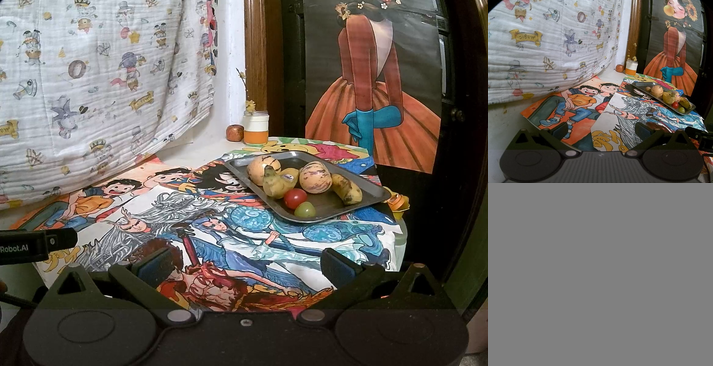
[request] What depth would a depth sensor at the camera report for the small brown fruit located at x=648, y=89 (centimeters)?
[reply] 42.6
[request] What depth does the camera see the drawings located at x=578, y=106 at (centimeters)?
[reply] 25.3
[request] How much is the distance from the surface at x=653, y=114 to the drawings located at x=578, y=106 (centimeters)?
[reply] 20.2
[request] Is the surface at x=635, y=66 or the surface at x=542, y=48 the nearer one?
[reply] surface at x=542, y=48
[request] Please tell me the depth of the surface at x=661, y=57 as seen from the camera. (Unit: centimeters)
[reply] 82.2
[request] Tell me the distance from the camera to the surface at x=545, y=39. (Unit: centimeters)
[reply] 16.6
[request] How far does the surface at x=653, y=114 lie from the point of view of this shot (centimeters)?
[reply] 26.1
[request] Which is nearer to us in this shot, the surface at x=608, y=103 or the surface at x=633, y=156?
[reply] surface at x=633, y=156
